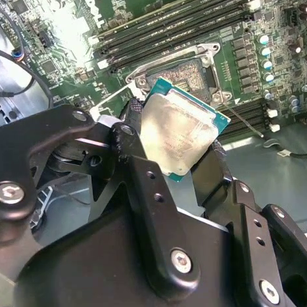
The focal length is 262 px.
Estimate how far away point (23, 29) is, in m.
0.253
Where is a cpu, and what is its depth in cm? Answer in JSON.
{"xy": [179, 132], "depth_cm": 14.1}
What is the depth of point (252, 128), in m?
0.310
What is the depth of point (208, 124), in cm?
13.8
